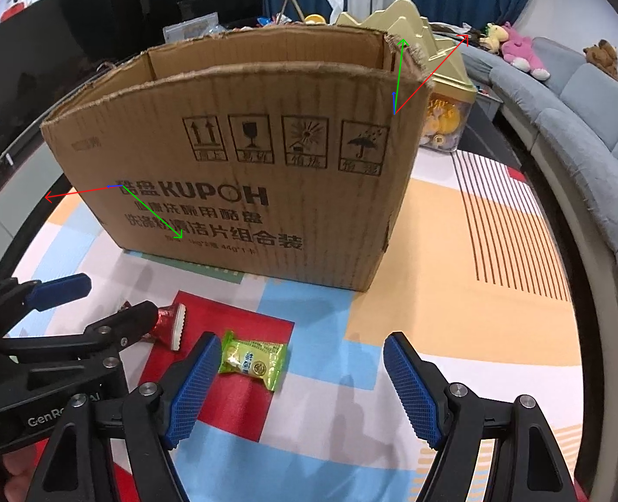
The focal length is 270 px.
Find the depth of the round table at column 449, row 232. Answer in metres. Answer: 0.226 m
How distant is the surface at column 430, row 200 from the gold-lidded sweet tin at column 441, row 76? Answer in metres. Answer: 0.152 m
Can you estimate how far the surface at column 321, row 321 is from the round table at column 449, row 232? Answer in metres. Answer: 0.148 m
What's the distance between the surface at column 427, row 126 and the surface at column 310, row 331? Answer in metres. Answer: 0.279 m
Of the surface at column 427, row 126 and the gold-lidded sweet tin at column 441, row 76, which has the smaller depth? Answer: The gold-lidded sweet tin at column 441, row 76
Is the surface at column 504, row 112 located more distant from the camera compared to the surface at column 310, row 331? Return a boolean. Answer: True
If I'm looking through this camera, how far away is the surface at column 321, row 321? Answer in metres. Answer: 0.178 m
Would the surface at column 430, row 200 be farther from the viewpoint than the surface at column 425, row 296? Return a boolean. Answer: True
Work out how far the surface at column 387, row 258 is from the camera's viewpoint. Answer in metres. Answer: 0.209 m
